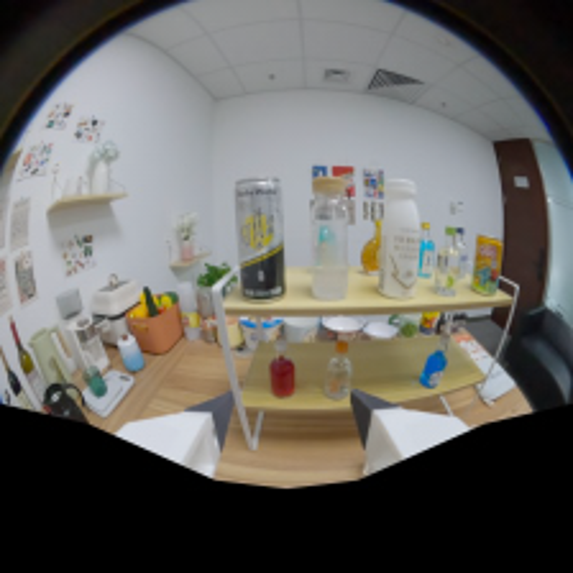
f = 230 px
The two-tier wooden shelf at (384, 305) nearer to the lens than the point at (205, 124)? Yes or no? yes
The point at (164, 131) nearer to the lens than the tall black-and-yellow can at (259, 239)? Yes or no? no
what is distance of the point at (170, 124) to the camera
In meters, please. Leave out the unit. 1.041
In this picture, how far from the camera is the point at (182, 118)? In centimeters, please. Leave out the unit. 117.1
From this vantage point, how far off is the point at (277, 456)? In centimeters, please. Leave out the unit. 35.2
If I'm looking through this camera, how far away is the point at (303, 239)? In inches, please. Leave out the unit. 80.4
